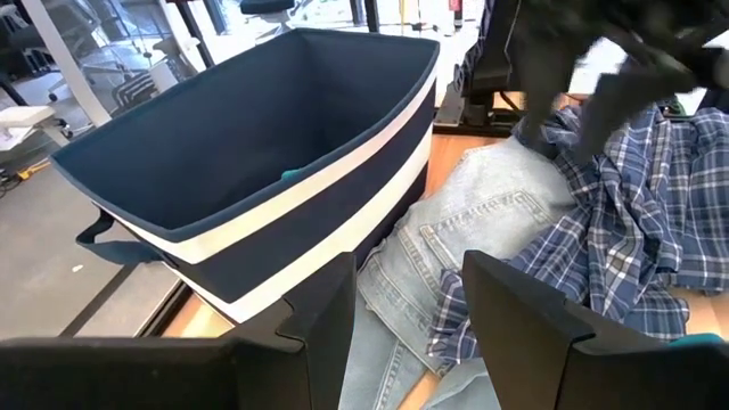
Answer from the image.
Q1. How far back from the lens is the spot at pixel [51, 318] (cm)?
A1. 180.3

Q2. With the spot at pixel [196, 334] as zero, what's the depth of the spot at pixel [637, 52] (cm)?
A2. -31.3

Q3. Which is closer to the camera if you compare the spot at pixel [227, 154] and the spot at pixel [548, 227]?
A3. spot at pixel [548, 227]

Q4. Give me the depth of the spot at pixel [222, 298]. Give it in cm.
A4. 33.5

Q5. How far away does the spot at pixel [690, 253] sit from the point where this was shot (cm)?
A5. 42.4

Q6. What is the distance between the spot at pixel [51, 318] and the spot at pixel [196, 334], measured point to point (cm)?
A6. 186.5

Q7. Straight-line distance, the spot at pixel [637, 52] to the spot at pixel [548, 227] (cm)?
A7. 27.6

